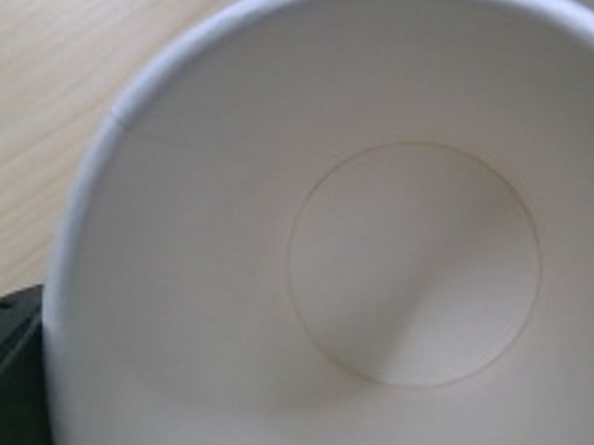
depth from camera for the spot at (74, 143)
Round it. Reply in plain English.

The spot at (74, 143) sits 0.23 m from the camera.

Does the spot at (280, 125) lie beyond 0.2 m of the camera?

no

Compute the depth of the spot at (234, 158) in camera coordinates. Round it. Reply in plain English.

The distance between the camera and the spot at (234, 158) comes out to 0.09 m.

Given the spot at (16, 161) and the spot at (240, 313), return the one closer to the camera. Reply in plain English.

Between the spot at (16, 161) and the spot at (240, 313), the one closer to the camera is the spot at (240, 313).

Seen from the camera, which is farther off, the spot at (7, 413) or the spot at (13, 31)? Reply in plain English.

In this photo, of the spot at (7, 413) and the spot at (13, 31), the more distant one is the spot at (13, 31).

